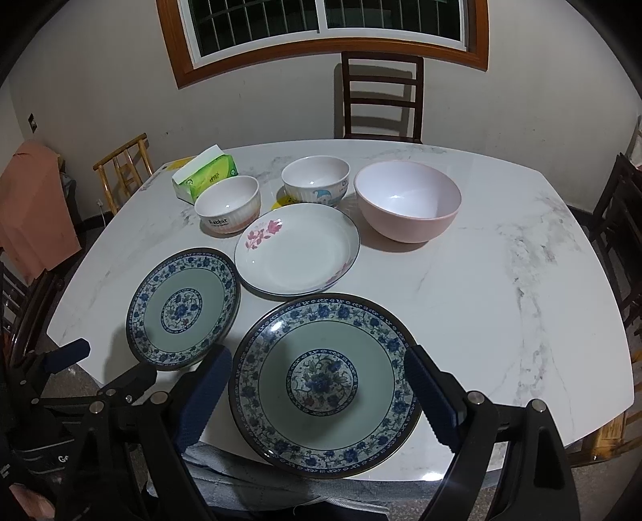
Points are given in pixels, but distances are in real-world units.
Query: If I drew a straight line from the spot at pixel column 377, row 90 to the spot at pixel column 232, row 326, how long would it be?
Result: About 116.0 cm.
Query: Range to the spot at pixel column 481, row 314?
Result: I'd estimate 26.0 cm.
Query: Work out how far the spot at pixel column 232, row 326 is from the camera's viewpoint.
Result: I'd estimate 29.1 cm.
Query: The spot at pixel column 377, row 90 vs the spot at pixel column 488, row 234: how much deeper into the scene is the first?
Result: 53.4 cm farther.
